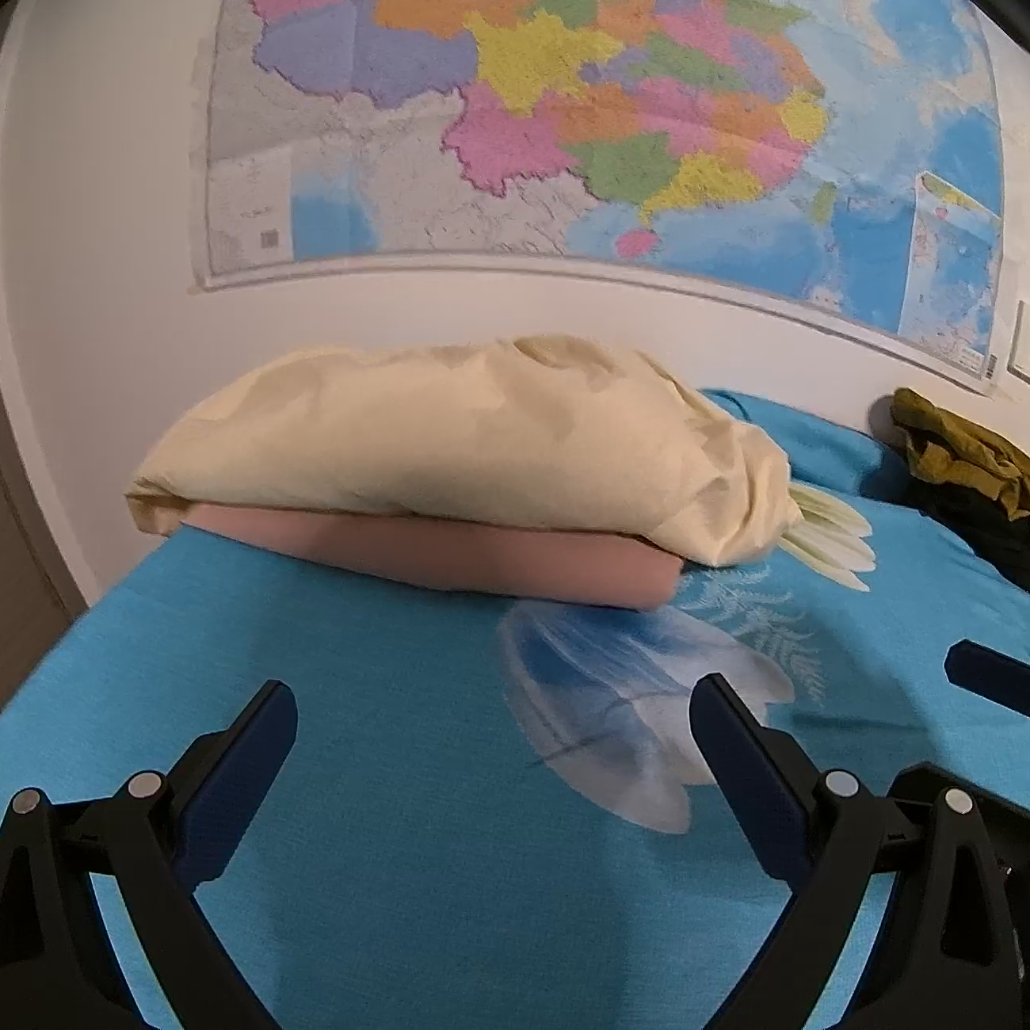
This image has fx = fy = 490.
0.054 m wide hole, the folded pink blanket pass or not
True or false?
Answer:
True.
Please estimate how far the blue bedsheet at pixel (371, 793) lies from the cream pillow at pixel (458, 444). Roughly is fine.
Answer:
About 0.15 m.
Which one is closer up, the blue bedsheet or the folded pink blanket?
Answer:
The blue bedsheet.
